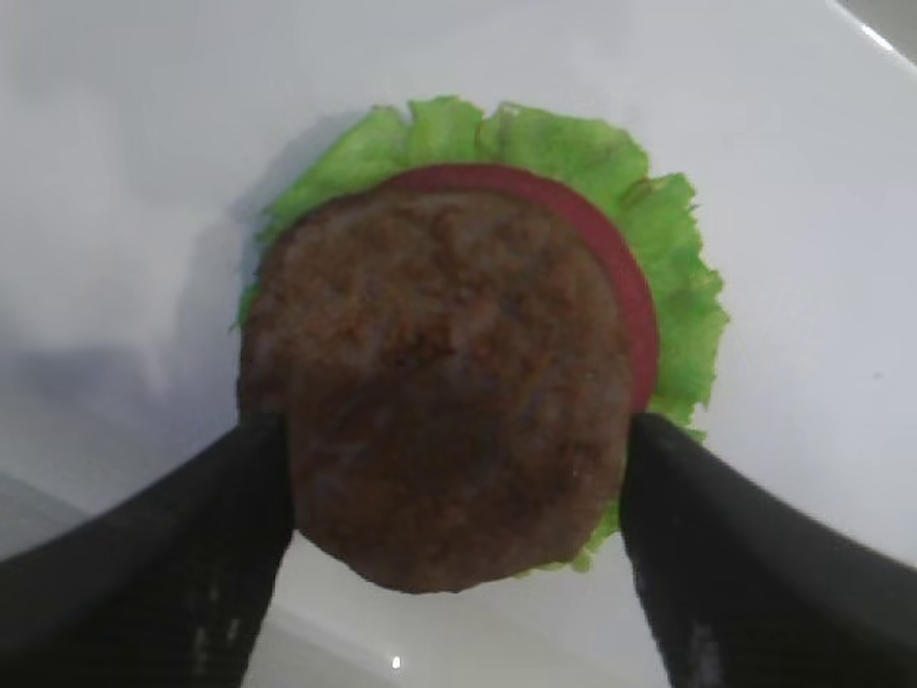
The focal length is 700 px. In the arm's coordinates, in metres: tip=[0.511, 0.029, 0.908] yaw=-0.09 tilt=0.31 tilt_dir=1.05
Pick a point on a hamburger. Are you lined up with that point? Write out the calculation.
Hamburger: pixel (460, 371)
Going straight down, the gripper lands at: (441, 425)
Offset right in the image ≈ 0.004 m
Offset up in the image ≈ 0.011 m
Image right, in the arm's axes = (cos(yaw), sin(yaw)) = (cos(-0.09), sin(-0.09)) = (0.996, -0.090)
Image up, in the arm's axes = (-sin(yaw), cos(yaw)) = (0.090, 0.996)
Move = offset right × image right + offset up × image up = 0.004 × (0.996, -0.090) + 0.011 × (0.090, 0.996) = (0.005, 0.011) m
New position = tip + move = (0.511, 0.029) + (0.005, 0.011) = (0.516, 0.040) m
Distance to move = √(0.005² + 0.011²) = 0.012 m
Lined up (within 0.02 m)? 0.012 < 0.02, so yes
